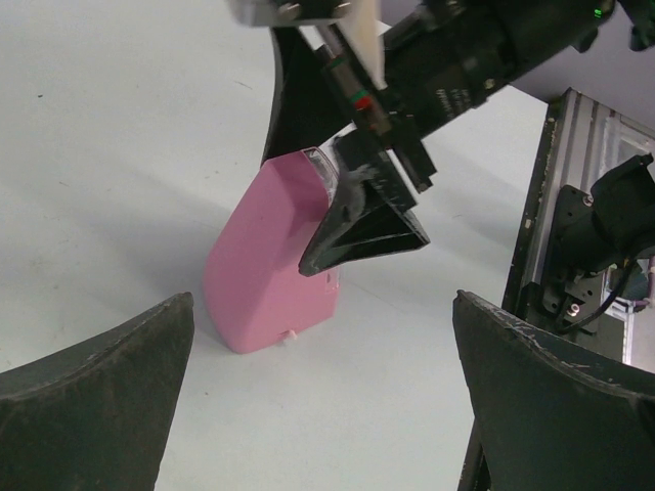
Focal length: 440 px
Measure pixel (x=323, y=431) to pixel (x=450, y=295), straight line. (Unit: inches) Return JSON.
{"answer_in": 7.8}

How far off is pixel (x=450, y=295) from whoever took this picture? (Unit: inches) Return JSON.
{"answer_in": 18.8}

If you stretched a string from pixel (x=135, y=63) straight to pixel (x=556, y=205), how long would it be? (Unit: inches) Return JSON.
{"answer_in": 21.8}

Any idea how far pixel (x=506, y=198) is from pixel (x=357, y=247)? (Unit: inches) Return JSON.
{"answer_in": 14.6}

